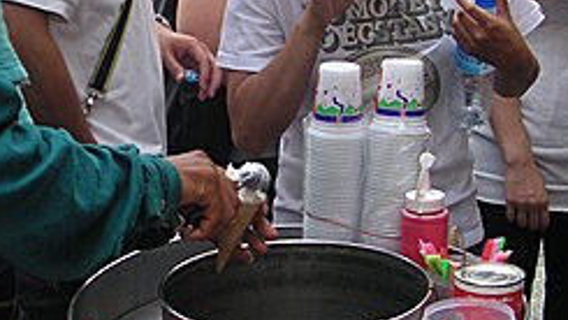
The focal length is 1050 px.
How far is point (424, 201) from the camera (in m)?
1.771
